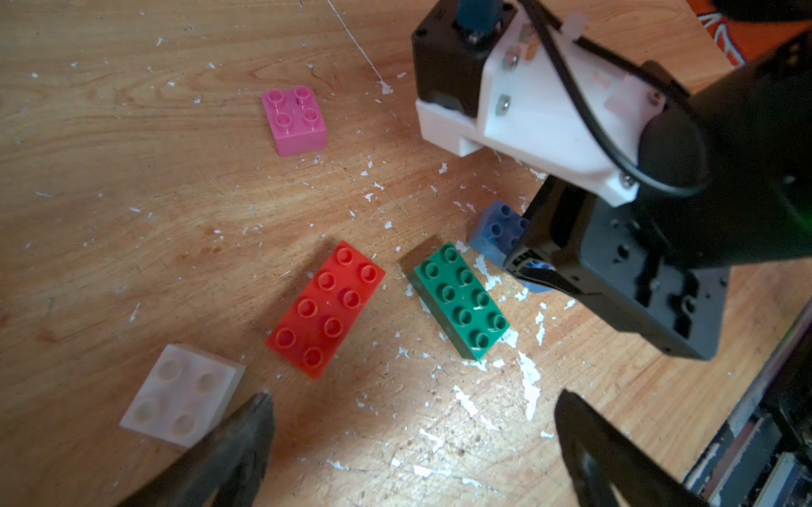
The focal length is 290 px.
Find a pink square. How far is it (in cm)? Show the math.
Pixel: (294, 121)
Opposite edges: (270, 127), (320, 111)
Span in the image = √((320 − 270)² + (127 − 111)²) = 52 px
Real span ≈ 3.2 cm
Depth = focal length × real span / span in the image = 290 × 3.2 / 52 = 17.8 cm
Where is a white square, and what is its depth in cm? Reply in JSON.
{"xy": [182, 394], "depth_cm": 12.4}
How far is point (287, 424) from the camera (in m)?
0.149
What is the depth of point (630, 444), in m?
0.070
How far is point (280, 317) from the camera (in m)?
0.163
